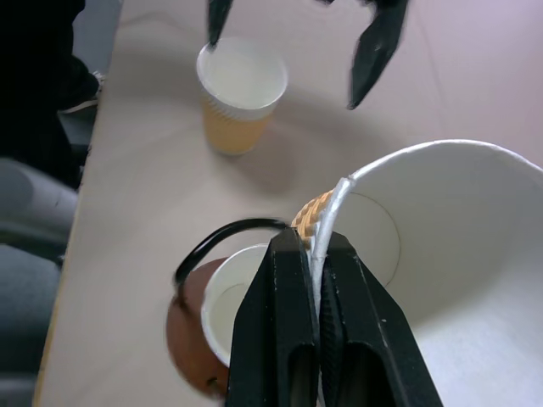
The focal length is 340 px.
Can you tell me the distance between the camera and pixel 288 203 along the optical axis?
12.61 inches

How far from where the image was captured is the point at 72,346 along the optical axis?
24.3cm

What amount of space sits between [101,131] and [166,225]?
10.4 cm

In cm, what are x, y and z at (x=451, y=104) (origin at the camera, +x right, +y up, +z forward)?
(23.4, 12.6, 42.1)

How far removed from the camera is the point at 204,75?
0.840 ft

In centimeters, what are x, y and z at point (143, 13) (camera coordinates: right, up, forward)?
(-12.8, 20.0, 34.6)

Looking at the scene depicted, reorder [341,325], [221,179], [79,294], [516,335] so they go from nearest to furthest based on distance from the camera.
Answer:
[341,325], [516,335], [79,294], [221,179]

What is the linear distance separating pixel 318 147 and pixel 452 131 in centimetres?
18.6

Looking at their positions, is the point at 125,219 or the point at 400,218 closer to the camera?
the point at 400,218

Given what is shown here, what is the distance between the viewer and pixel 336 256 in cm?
7.2

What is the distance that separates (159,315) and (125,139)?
0.16m

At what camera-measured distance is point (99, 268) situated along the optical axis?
263 millimetres

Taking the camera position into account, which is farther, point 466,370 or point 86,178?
point 86,178

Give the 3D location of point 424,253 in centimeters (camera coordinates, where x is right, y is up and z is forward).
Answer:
(6.4, -2.0, 13.6)

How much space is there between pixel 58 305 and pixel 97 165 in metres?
0.12

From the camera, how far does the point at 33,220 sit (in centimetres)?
38.9

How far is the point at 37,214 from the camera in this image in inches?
15.38

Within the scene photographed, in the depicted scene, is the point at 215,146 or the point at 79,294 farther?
the point at 215,146

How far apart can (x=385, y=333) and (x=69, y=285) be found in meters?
0.26

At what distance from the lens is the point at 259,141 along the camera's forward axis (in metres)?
0.33

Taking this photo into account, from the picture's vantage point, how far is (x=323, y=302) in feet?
0.22

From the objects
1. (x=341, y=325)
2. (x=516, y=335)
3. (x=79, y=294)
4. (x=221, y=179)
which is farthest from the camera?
(x=221, y=179)

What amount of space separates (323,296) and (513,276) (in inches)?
3.51
